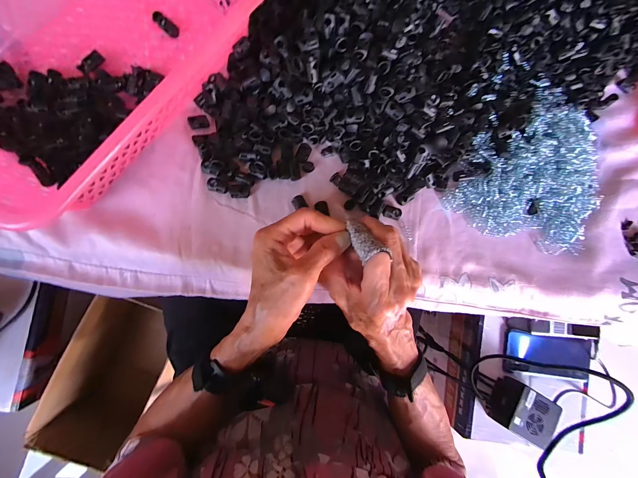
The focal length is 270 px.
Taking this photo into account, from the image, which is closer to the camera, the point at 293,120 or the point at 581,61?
the point at 293,120

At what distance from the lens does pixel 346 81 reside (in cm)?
26.5

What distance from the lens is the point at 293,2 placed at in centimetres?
29.4

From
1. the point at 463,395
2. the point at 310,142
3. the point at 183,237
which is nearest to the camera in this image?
the point at 183,237

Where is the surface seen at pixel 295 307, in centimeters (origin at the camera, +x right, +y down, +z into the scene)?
(-1.9, 5.6, 21.9)

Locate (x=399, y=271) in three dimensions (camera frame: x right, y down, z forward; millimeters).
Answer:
(66, 27, 219)

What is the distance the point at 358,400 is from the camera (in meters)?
0.329

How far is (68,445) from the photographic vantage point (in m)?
0.577

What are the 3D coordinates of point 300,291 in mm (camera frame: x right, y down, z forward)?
(-15, 41, 214)

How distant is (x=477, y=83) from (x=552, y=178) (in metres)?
0.139

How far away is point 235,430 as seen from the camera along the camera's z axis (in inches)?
11.58

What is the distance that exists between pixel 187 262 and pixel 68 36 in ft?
0.851

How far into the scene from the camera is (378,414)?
326 mm

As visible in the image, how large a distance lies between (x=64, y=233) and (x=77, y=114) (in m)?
0.114

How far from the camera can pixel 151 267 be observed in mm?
273

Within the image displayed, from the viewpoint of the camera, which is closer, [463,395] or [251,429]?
[251,429]

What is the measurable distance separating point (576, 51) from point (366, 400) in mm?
503

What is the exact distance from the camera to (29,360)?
52.5cm

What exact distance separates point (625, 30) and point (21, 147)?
0.676 meters

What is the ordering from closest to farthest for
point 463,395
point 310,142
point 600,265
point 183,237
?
1. point 183,237
2. point 310,142
3. point 600,265
4. point 463,395

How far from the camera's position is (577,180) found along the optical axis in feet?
1.031

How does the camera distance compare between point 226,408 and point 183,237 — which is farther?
point 226,408

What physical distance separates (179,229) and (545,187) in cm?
40.5
